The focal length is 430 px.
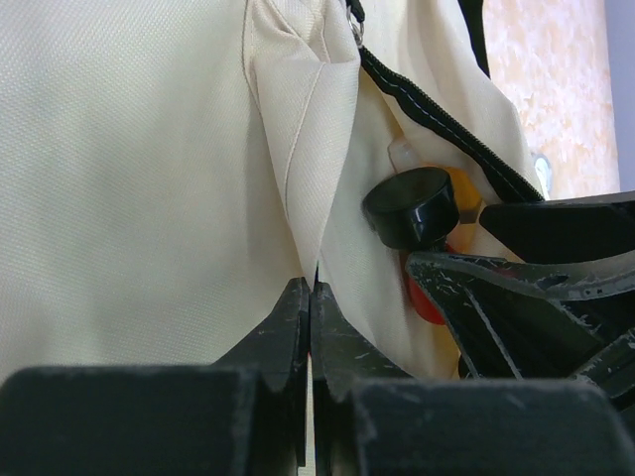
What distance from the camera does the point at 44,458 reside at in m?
0.029

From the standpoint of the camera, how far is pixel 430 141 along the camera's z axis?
0.209 metres

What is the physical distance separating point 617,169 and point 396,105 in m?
0.623

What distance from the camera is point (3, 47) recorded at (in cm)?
11.4

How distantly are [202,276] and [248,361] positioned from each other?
3.27 inches

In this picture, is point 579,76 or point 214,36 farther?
point 579,76

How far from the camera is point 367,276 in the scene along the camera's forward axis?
0.211m

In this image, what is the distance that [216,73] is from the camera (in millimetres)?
160

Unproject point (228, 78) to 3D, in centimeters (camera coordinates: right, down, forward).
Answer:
(-3.4, -6.1, 16.3)

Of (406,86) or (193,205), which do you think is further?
(406,86)

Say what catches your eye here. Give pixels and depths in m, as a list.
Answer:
- zipper (437, 114): 0.193 m

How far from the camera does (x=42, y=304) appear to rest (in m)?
0.122

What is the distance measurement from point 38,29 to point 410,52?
0.573 feet

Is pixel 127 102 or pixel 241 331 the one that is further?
pixel 241 331

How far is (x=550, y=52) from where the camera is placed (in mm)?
514

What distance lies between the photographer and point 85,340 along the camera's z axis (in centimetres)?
13.0

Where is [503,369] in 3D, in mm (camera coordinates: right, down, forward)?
(71, 50, 165)

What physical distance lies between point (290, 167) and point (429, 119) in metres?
0.085
